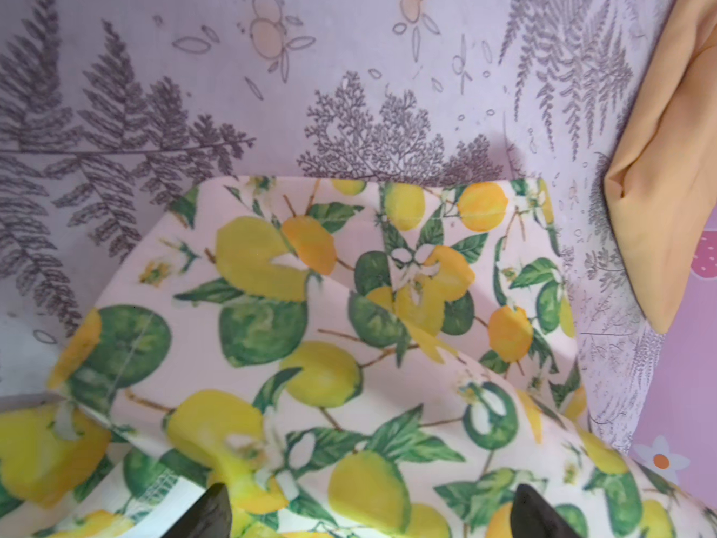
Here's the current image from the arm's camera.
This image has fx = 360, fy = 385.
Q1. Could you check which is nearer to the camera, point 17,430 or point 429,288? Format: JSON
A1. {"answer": "point 17,430"}

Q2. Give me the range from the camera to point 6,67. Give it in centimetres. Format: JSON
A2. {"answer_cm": 8.4}

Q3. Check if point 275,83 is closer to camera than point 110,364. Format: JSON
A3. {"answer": false}

